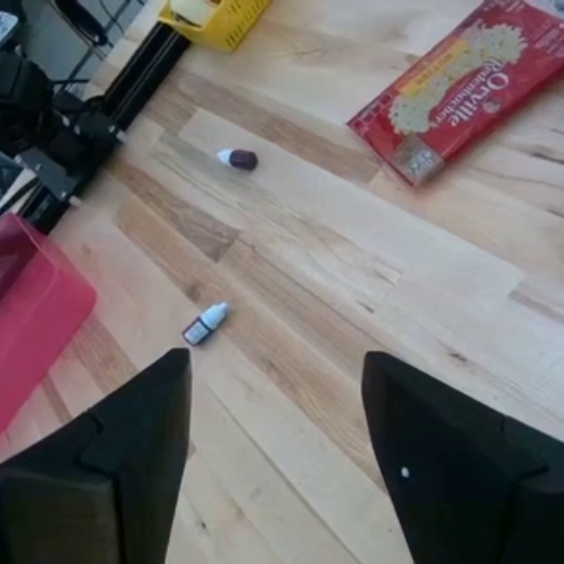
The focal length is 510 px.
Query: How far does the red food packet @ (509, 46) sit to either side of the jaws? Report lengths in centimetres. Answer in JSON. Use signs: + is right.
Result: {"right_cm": 20.6}
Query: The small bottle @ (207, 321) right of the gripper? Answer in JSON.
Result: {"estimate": false}
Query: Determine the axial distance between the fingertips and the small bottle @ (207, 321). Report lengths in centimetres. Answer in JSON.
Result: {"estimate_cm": 32.3}
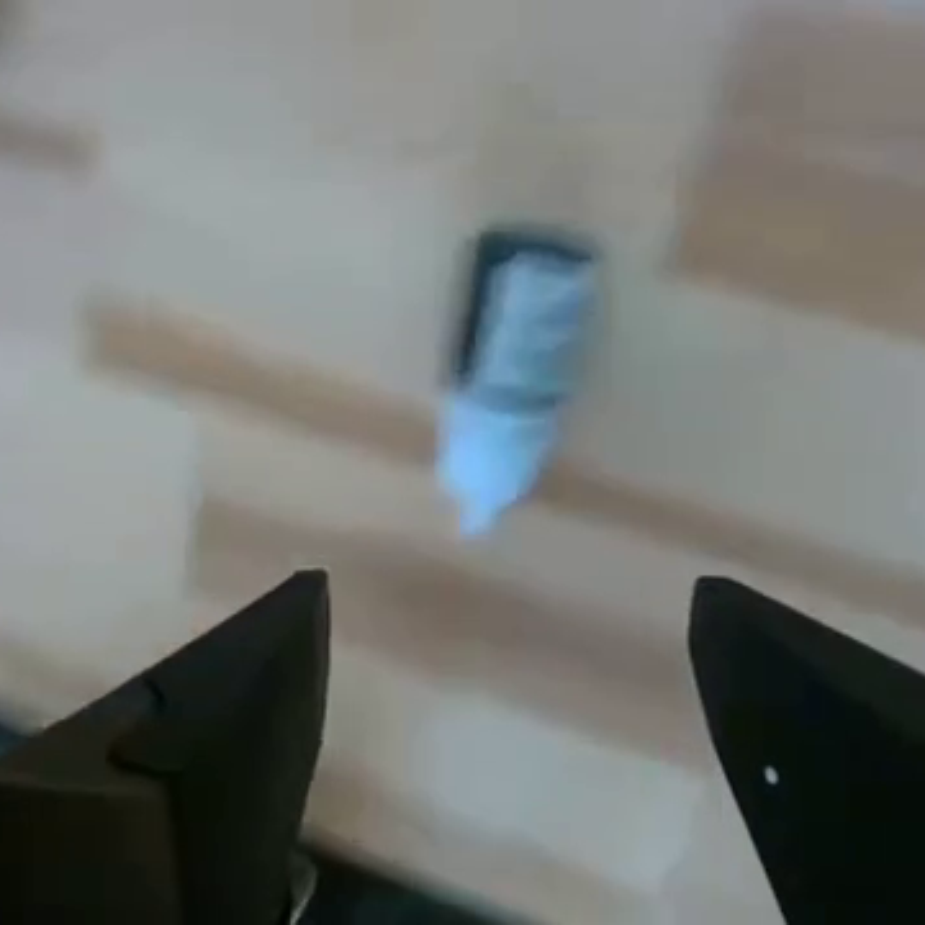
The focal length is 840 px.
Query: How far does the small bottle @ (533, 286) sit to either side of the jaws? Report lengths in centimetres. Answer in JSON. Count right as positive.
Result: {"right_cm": 0.3}
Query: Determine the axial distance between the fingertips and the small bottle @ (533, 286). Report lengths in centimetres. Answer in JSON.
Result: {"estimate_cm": 2.8}
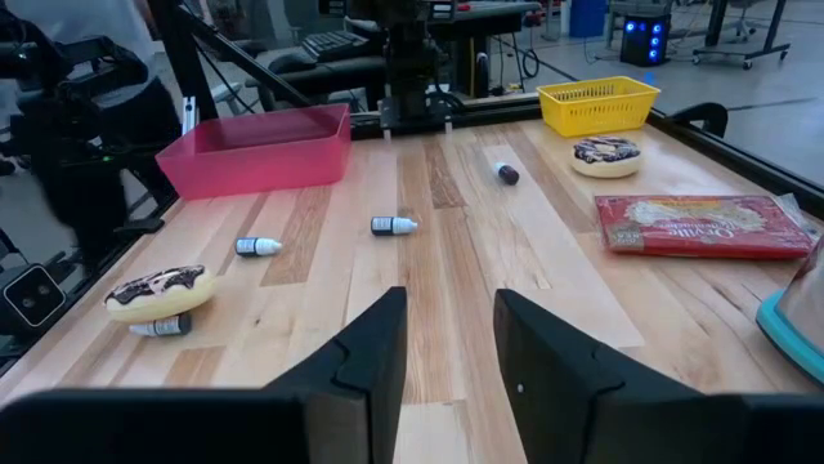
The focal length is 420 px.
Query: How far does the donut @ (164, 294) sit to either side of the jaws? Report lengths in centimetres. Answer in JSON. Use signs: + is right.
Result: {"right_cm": -20.7}
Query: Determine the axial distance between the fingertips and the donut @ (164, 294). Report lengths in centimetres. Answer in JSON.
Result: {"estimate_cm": 19.4}
